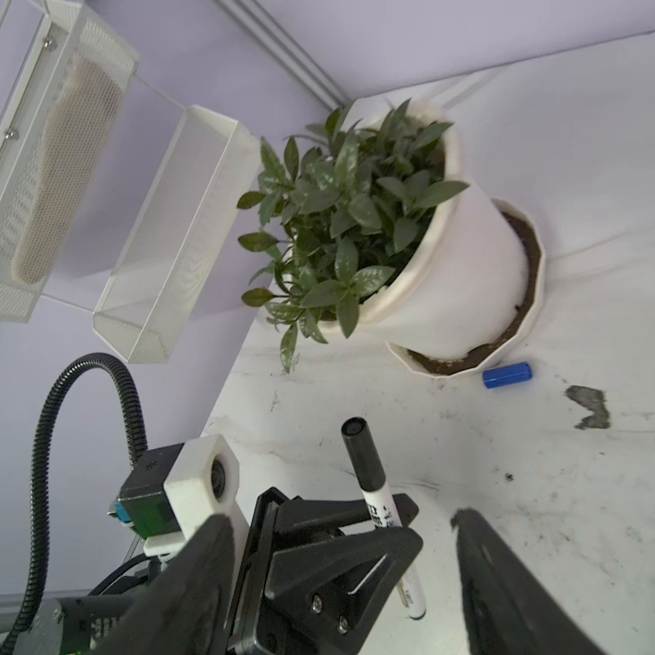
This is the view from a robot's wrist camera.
[request] If the arm reached for the image centre instead of the blue pen cap near (515, 374), which way would it be off from the blue pen cap near (515, 374), right or left?
[reply] Left.
[request] To separate the blue pen cap near (515, 374) from the gripper, is it good advice to move the blue pen cap near (515, 374) toward the camera image's left?
[reply] No.
